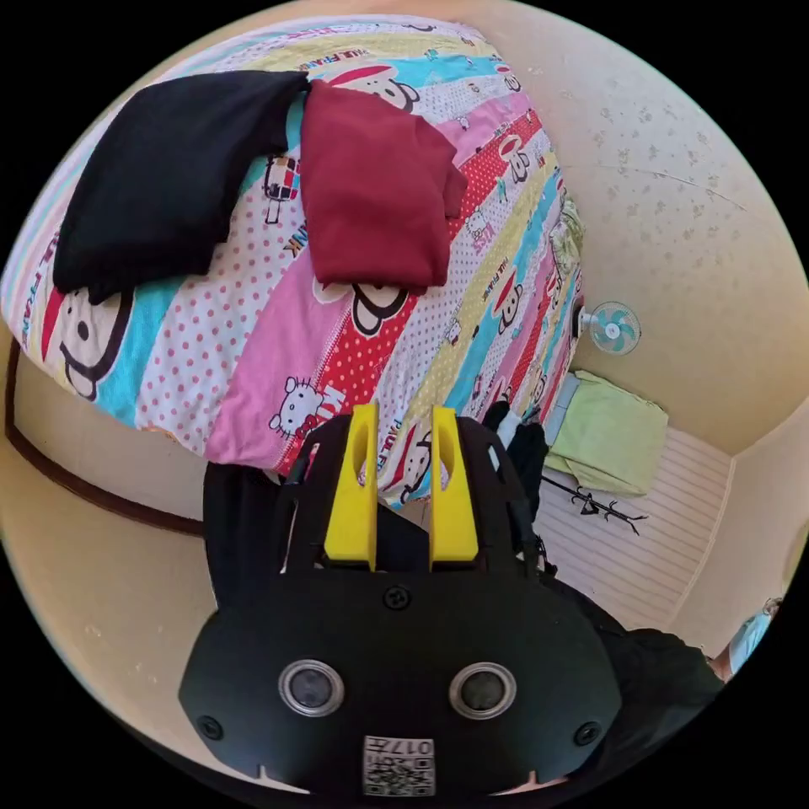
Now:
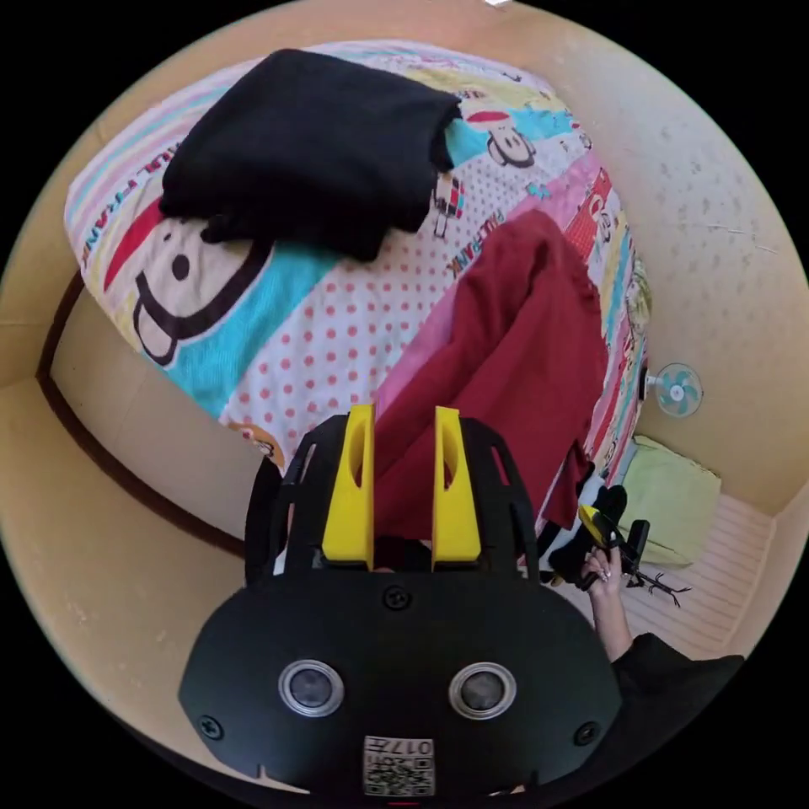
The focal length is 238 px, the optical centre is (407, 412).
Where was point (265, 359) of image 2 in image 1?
[149, 378]
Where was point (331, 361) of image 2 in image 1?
[191, 365]
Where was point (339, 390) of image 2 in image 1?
[202, 386]
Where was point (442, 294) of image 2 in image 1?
[281, 276]
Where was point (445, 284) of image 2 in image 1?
[283, 266]
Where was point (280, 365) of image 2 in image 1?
[158, 379]
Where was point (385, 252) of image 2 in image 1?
[217, 260]
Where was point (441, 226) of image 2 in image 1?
[273, 212]
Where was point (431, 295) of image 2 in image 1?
[267, 282]
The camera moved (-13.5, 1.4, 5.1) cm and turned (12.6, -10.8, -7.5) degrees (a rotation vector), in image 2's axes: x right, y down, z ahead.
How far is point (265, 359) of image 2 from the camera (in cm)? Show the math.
In image 1: (149, 378)
Lens distortion: too large to triangulate
Estimated depth ≈ 18.2 cm
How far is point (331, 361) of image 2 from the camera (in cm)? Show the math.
In image 1: (191, 365)
Lens distortion: too large to triangulate
Estimated depth ≈ 21.2 cm
